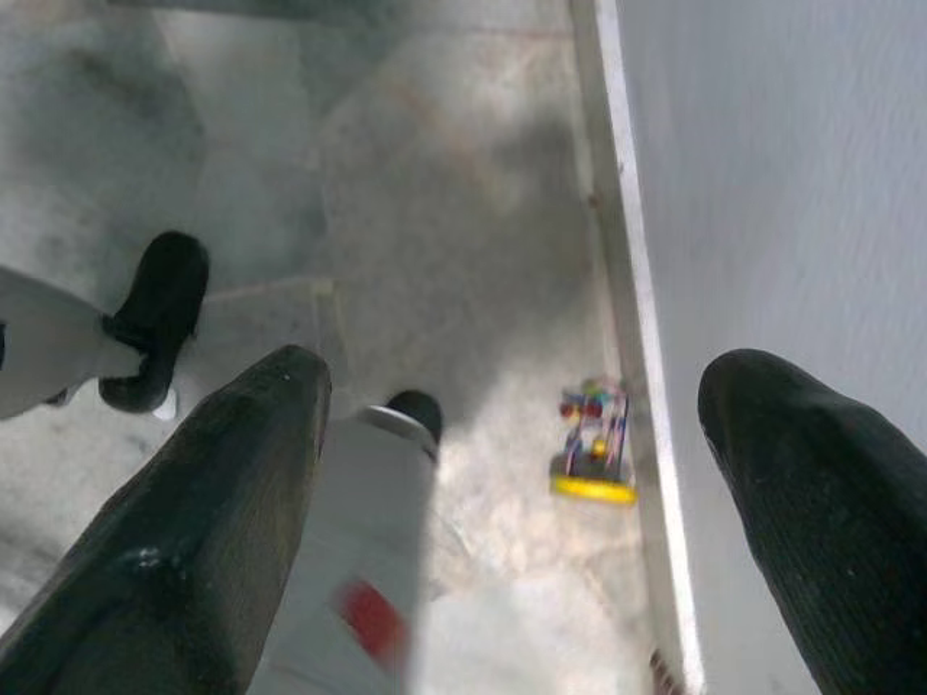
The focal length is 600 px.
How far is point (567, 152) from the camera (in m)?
0.645
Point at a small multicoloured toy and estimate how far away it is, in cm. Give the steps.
Location: (587, 471)
Endpoints: (593, 380), (593, 498)
Apparent span = 498 − 380 = 118 px
Actual span ≈ 12.7 cm
Distance from the camera = focal length × actual span / apparent span = 600 × 12.7 / 118 = 64.6 cm
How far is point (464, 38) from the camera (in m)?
0.643
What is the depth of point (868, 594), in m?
0.064
